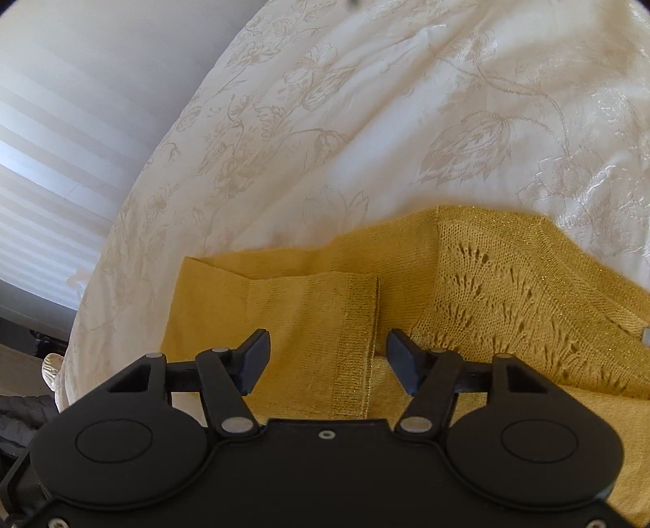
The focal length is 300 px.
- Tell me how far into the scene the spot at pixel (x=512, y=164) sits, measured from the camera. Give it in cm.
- 13.5cm
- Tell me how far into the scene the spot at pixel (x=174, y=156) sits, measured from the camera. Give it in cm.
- 42.0cm
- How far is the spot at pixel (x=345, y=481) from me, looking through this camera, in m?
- 0.042m
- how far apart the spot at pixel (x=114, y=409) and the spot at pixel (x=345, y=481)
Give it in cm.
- 5.4cm
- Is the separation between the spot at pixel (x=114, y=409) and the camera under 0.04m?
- No
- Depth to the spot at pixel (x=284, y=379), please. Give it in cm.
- 17.8cm
